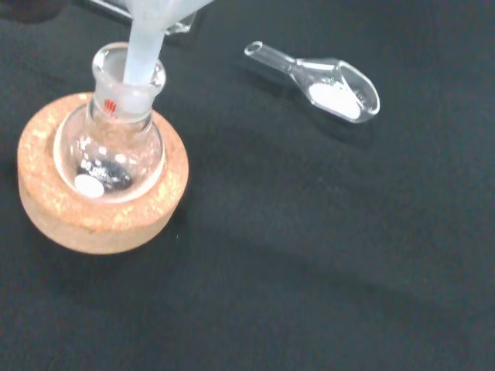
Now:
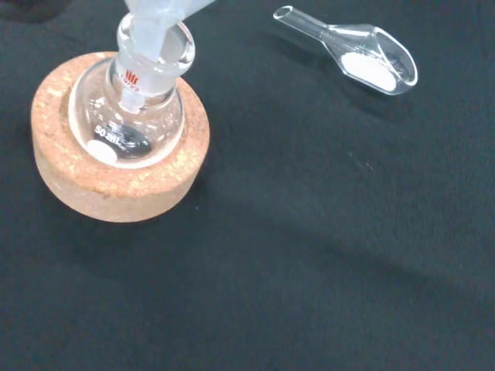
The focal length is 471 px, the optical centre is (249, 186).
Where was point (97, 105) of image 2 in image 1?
[81, 145]
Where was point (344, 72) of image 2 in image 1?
[312, 102]
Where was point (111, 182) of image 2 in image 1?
[96, 217]
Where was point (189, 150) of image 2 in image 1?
[170, 184]
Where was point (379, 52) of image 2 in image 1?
[343, 83]
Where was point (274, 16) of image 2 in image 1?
[246, 52]
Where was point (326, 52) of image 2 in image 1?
[295, 84]
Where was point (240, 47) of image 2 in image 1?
[213, 81]
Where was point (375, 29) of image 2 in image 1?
[339, 63]
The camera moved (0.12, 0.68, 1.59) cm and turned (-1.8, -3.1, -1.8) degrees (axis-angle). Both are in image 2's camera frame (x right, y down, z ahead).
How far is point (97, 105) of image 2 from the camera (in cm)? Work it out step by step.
In image 1: (81, 145)
Lens distortion: small
Without the rotation = (81, 145) rotated by (1.8, 3.1, 1.8) degrees = (110, 126)
Parallax in y = 126 - 105 = 21 px
Pixels from centre = 126 - 186 = -60 px
Depth = (focal length * move down - pixels from centre * move ahead) / parallax = (471 * 0.68 - (-60) * 1.59) / 21 = (320.28 - (-95.4)) / 21 = 415.68 / 21 = 19.8 cm
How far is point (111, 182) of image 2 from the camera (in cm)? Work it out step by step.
In image 1: (96, 217)
Lens distortion: small
Without the rotation = (96, 217) rotated by (1.8, 3.1, 1.8) degrees = (123, 197)
Parallax in y = 197 - 182 = 15 px
Pixels from centre = 197 - 186 = 11 px
Depth = (focal length * move down - pixels from centre * move ahead) / parallax = (471 * 0.68 - 11 * 1.59) / 15 = (320.28 - 17.49) / 15 = 302.79 / 15 = 20.2 cm
